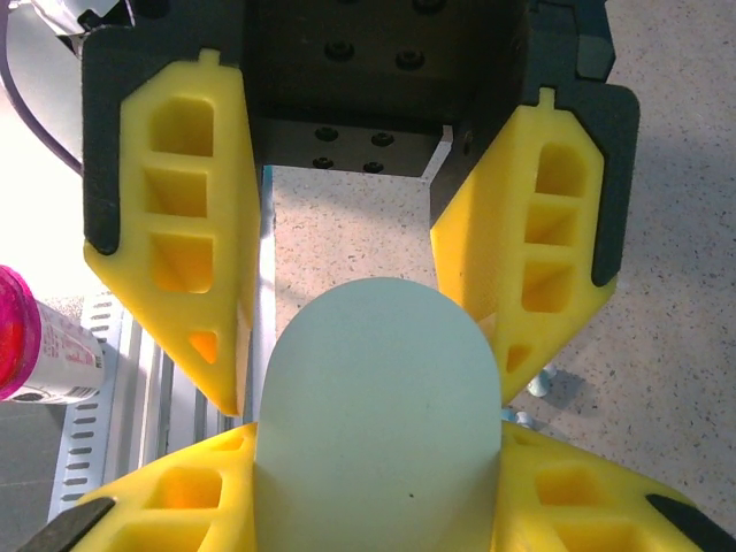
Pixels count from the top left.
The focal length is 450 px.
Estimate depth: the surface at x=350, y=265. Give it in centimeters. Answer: 38.7
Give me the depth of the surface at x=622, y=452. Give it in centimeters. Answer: 31.1
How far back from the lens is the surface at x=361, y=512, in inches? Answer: 2.7
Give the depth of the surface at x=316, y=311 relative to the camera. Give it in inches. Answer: 2.9
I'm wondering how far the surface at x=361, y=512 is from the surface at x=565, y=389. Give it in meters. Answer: 0.304
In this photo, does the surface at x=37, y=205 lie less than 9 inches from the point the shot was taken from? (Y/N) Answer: N
